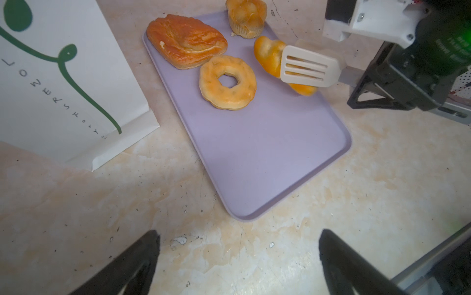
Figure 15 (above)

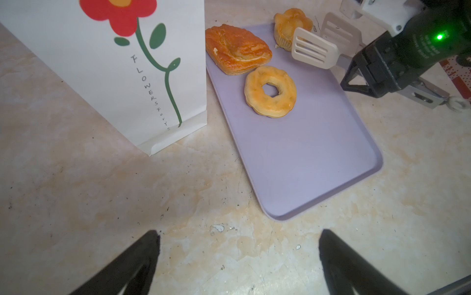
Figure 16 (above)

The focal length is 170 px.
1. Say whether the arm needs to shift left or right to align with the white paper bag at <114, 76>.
Left, as far as I can tell.
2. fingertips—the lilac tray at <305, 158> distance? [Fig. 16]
Looks like 24.5 cm.
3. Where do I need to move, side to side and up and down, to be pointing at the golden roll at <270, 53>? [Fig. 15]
Adjust 5.5 cm to the right and 9.2 cm up.
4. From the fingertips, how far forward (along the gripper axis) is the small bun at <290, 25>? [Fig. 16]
36.1 cm more.
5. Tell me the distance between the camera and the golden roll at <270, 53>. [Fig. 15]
27.3 cm, roughly.
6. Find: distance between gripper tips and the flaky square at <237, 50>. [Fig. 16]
30.9 cm.
